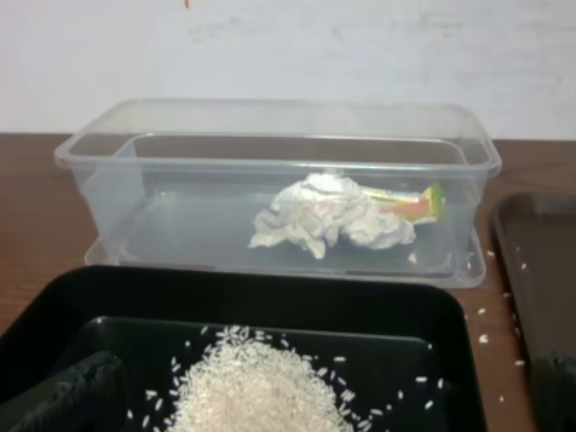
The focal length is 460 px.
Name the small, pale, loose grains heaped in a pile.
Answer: Grains of rice
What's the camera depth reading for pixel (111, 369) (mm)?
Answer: 94 mm
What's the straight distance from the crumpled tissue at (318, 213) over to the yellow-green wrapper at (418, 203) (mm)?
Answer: 72 mm
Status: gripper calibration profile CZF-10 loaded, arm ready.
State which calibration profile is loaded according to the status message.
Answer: The loaded calibration profile is CZF-10.
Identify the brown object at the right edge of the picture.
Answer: A brown tray
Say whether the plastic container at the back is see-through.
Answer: Yes, it is.
